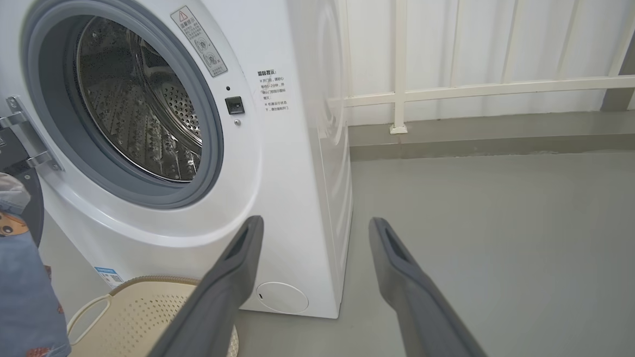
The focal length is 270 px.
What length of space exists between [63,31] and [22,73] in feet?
0.319

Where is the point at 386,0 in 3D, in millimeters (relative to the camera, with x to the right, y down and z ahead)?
(242, -620, 921)

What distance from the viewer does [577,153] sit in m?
0.951

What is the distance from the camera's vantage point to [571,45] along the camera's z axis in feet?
3.007

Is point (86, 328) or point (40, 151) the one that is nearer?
point (40, 151)

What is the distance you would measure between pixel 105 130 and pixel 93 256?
0.291 m

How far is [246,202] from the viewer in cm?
42.2

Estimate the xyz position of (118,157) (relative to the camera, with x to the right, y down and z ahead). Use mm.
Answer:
(-404, -43, 519)

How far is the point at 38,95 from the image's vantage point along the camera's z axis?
1.285 ft

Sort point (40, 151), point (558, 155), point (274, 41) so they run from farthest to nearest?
point (558, 155) → point (40, 151) → point (274, 41)

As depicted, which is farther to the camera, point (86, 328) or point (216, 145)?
point (86, 328)

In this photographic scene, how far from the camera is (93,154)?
476 mm

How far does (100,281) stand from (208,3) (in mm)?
801

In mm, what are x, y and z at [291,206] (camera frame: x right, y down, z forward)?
(-38, 42, 395)

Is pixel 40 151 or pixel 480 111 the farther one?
pixel 480 111

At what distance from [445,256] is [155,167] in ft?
2.345

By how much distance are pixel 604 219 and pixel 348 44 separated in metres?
0.933

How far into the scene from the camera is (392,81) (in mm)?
1061

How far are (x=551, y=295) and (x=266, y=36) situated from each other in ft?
2.302

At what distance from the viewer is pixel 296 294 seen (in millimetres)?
507

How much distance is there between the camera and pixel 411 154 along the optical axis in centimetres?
107.0

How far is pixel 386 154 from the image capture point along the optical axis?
3.559ft

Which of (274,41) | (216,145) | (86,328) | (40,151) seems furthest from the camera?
(86,328)
